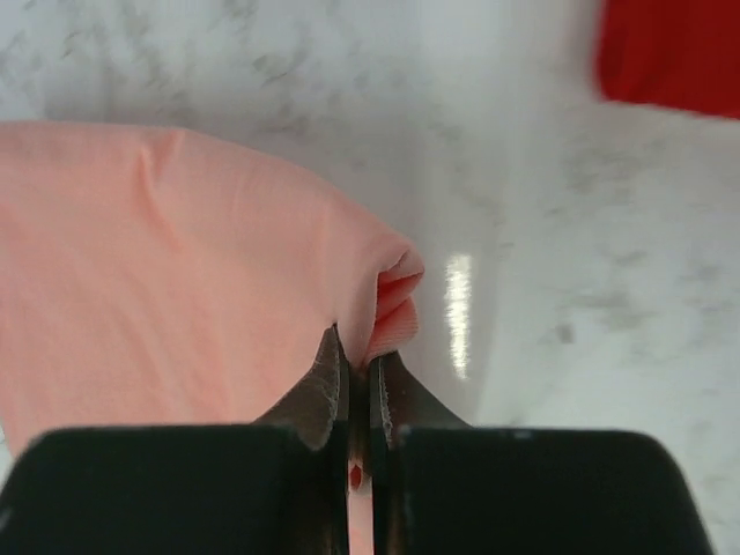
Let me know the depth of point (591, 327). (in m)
0.236 meters
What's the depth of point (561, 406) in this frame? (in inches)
9.7 inches
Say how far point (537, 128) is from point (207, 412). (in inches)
9.1 inches
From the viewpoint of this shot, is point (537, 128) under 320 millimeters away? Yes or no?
Yes
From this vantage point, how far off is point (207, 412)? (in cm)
25.6 centimeters
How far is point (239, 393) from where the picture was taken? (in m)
0.246 meters
